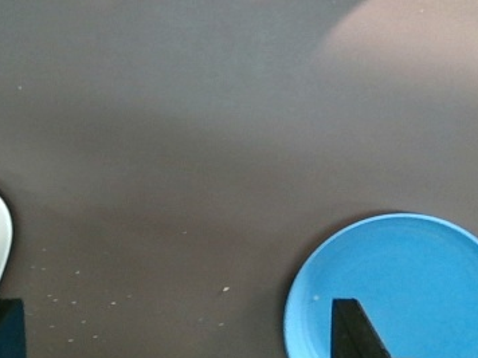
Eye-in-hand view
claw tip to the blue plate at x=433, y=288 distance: 367 mm
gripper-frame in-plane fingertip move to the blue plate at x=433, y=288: 204 mm to the right / 118 mm down
